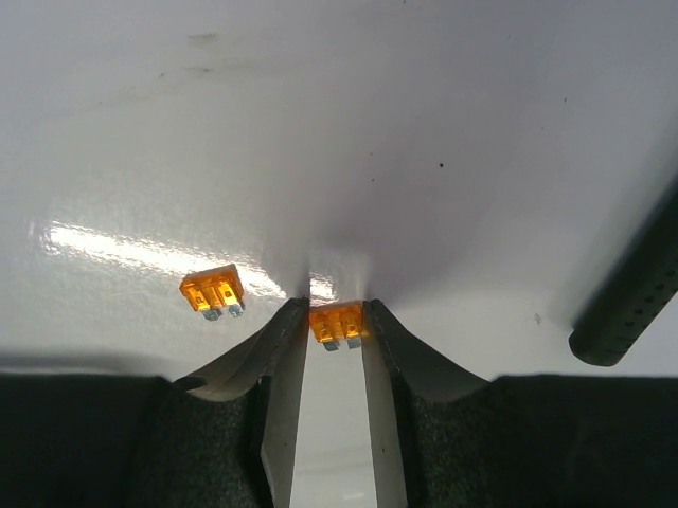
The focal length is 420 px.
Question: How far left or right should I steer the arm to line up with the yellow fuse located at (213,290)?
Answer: Left 0.039 metres

